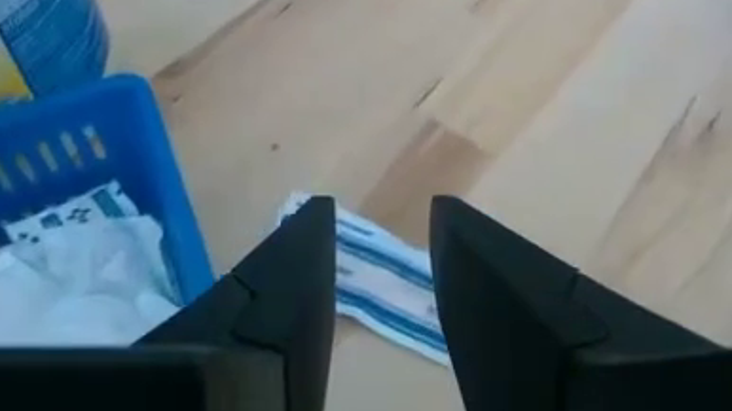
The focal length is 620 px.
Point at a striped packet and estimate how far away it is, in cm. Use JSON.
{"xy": [382, 290], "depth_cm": 20.2}
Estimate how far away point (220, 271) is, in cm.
20.7
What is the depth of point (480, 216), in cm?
9.6
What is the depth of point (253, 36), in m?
0.280
